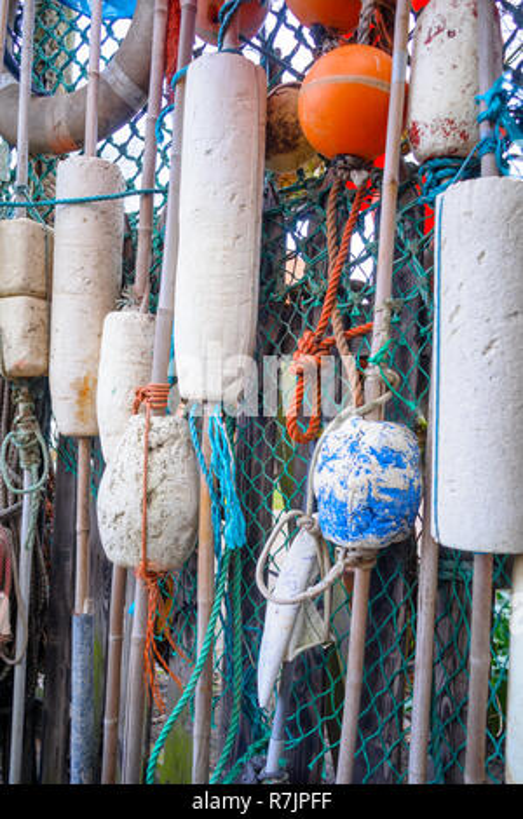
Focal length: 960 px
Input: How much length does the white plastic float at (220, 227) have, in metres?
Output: 0.45 metres.
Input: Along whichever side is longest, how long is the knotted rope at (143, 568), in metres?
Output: 0.44 metres.
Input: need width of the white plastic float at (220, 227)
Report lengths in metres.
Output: 0.10 metres.
